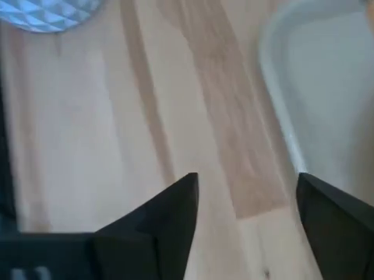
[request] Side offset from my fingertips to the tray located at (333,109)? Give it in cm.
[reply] 9.1 centimeters to the right
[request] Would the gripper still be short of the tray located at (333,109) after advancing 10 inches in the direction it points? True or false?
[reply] false
